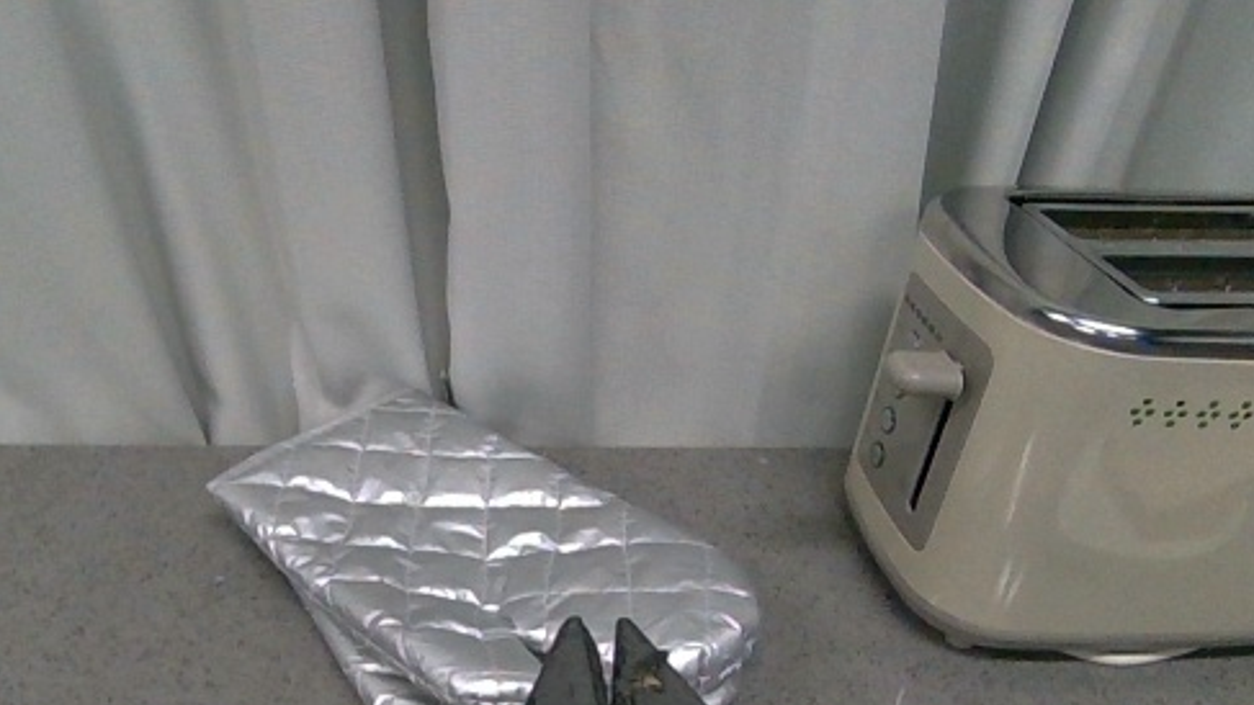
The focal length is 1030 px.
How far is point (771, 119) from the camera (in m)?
0.543
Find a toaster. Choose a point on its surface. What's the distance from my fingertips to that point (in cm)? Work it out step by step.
Where the fingertips would meet: at (589, 652), depth ~ 10.2 cm
Toaster: at (1080, 474), depth ~ 43.3 cm
Ahead = object depth - fingertip depth = 43.3 - 10.2 = 33.1 cm
Right of the fingertips ~ 24.2 cm
Down from the fingertips ~ -1.5 cm
Distance = sqrt(ahead**2 + right**2 + down**2) = sqrt(33.1**2 + 24.2**2 + (-1.5)**2) = 41.0 cm
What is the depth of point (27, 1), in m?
0.490
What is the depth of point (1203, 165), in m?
0.587
